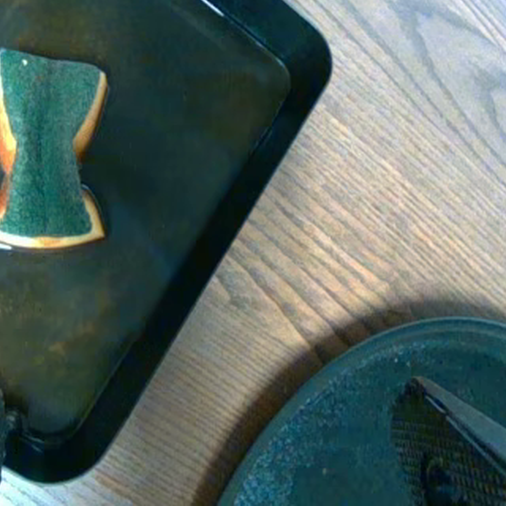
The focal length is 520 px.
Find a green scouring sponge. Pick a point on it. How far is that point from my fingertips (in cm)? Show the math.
Where the fingertips would meet: pixel (195, 404), depth ≈ 9.5 cm
Green scouring sponge: pixel (49, 92), depth ≈ 24.3 cm
Ahead = object depth - fingertip depth = 24.3 - 9.5 = 14.8 cm
Right of the fingertips ≈ -7.0 cm
Down from the fingertips ≈ -9.5 cm
Total distance = sqrt(ahead^2 + right^2 + down^2) = sqrt(14.8^2 + (-7.0)^2 + (-9.5)^2) = 18.9 cm
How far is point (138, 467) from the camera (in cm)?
26.7
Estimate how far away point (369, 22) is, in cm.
35.7
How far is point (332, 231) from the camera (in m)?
0.326
